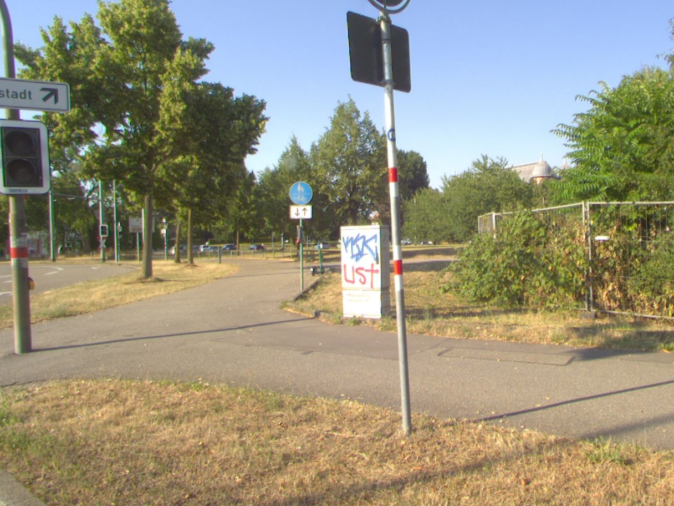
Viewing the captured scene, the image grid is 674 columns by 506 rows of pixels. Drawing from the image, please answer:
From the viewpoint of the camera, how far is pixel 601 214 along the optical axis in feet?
31.3

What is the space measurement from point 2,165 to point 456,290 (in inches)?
2279

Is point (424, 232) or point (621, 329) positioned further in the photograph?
point (424, 232)

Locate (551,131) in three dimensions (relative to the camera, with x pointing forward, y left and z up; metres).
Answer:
(11.41, -4.71, 2.58)

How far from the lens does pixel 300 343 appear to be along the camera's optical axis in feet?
25.1

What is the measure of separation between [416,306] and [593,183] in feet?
13.7

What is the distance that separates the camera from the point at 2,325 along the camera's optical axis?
11.2 m

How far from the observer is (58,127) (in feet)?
58.0

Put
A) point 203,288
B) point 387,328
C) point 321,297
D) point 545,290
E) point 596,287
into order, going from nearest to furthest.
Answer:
point 387,328, point 596,287, point 545,290, point 321,297, point 203,288

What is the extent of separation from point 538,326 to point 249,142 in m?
13.7

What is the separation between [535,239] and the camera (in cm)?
1049

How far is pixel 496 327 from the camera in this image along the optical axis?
741 cm

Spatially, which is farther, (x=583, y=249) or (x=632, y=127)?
(x=632, y=127)

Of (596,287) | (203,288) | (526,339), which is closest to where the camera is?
(526,339)

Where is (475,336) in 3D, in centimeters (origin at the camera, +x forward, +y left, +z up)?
(734, -192, -111)

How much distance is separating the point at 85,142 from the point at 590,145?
14868 millimetres

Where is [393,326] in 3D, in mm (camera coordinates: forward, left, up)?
(8246, -875, -1073)

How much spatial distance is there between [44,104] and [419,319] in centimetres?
635

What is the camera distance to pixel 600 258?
9195 millimetres

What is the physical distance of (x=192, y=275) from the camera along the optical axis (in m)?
24.0

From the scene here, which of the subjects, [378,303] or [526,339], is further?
[378,303]

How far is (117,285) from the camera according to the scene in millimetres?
19394

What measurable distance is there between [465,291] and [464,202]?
1956 inches
